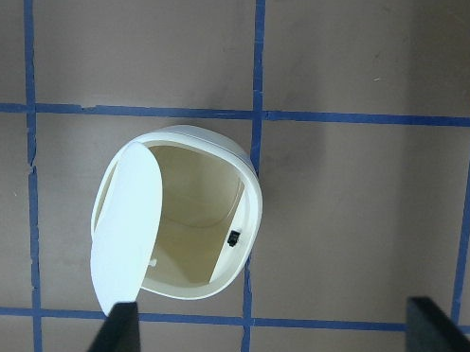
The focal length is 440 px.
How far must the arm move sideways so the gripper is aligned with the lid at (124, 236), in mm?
left by 88mm
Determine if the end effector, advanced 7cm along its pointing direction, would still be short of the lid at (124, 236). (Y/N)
Y
